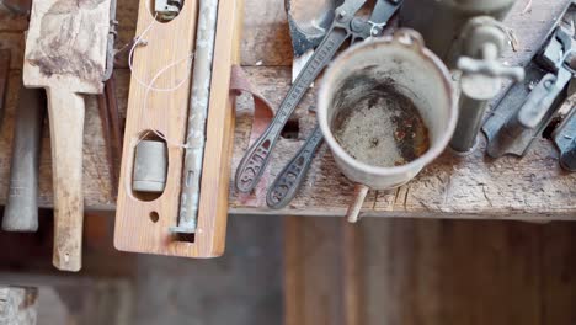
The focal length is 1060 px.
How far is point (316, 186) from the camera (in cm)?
111.5
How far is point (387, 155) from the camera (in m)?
1.09
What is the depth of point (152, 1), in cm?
111.5
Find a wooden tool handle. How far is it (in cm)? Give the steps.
Position in the image: (67, 176)
Opposite edges: (64, 89), (69, 270)
Apparent size = sqrt((69 - 64)^2 + (270 - 89)^2) = 181 px
True size ≈ 18.9 cm
Depth = focal length * true size / apparent size = 1060 * 18.9 / 181 = 110.7 cm
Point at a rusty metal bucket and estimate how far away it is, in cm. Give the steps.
Position in the image: (387, 111)
Opposite edges: (355, 219), (409, 30)
Apparent size = sqrt((409 - 355)^2 + (219 - 30)^2) = 197 px
True size ≈ 19.8 cm
Depth = focal length * true size / apparent size = 1060 * 19.8 / 197 = 106.5 cm
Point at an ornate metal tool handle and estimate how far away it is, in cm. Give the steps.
Position in the image: (284, 111)
Opposite edges: (238, 188), (339, 27)
Apparent size = sqrt((339 - 238)^2 + (188 - 27)^2) = 190 px
True size ≈ 19.8 cm
Depth = focal length * true size / apparent size = 1060 * 19.8 / 190 = 110.5 cm
